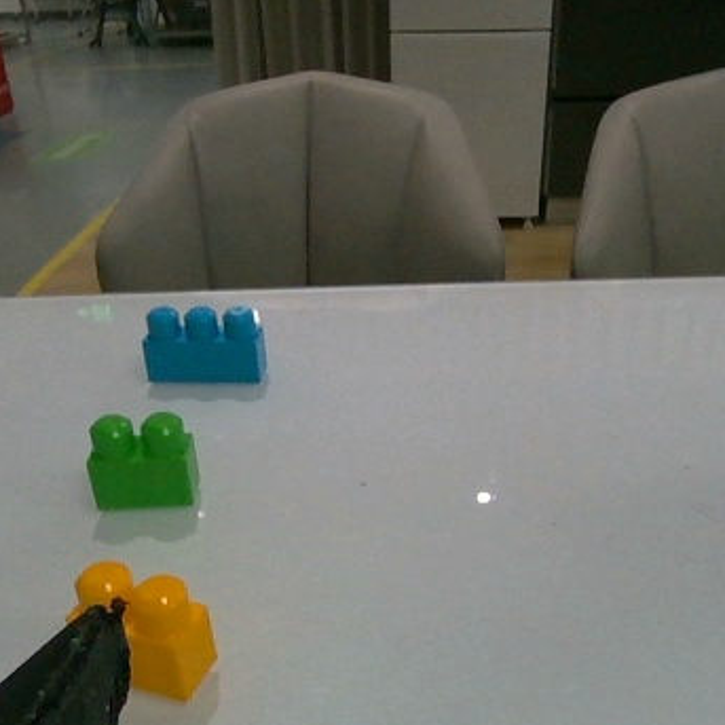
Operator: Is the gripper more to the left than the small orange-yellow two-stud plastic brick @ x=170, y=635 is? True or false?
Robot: false
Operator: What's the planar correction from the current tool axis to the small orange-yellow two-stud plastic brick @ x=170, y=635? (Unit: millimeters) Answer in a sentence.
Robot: The sideways and vertical offset from the gripper's axis to the small orange-yellow two-stud plastic brick @ x=170, y=635 is 102 millimeters left and 219 millimeters down.
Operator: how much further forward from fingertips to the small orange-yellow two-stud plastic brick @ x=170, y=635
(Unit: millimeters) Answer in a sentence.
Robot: The axial distance from the jaws to the small orange-yellow two-stud plastic brick @ x=170, y=635 is 215 millimeters.
